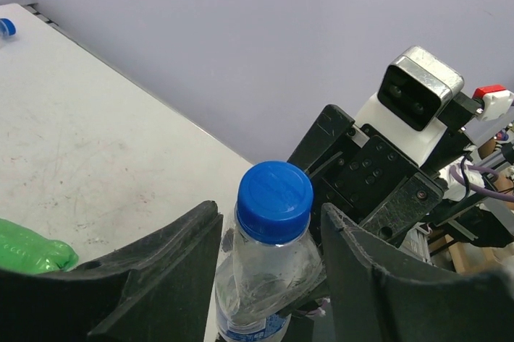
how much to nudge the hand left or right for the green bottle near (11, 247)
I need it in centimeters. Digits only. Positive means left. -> +31.0
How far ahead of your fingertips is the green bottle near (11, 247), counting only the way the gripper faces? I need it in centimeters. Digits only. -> 7.6
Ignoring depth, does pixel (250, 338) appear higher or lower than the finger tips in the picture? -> lower
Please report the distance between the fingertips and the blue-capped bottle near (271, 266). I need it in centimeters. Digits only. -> 2.7
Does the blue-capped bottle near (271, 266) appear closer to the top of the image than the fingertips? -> no
